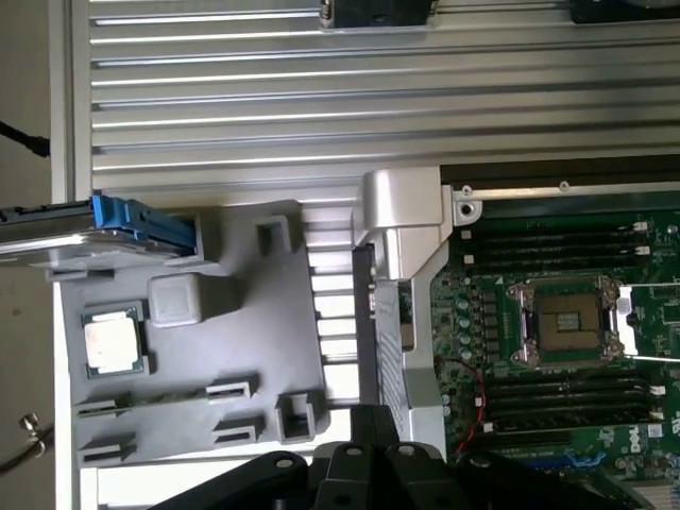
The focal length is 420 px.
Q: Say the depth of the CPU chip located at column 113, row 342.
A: ~34.7 cm
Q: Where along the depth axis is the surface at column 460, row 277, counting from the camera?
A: ~35.5 cm
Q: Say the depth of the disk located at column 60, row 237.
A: ~21.9 cm
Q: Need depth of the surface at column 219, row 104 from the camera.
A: ~38.1 cm
